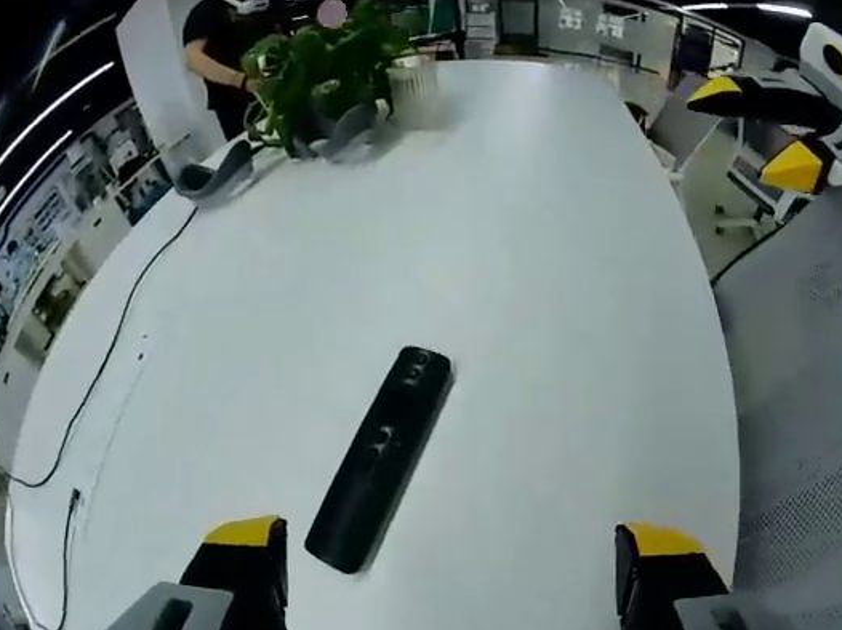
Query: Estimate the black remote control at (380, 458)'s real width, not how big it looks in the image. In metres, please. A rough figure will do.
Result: 0.04
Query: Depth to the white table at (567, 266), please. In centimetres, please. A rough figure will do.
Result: 28
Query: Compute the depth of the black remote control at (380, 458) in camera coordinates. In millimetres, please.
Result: 192
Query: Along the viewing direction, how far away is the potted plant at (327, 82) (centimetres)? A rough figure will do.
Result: 39
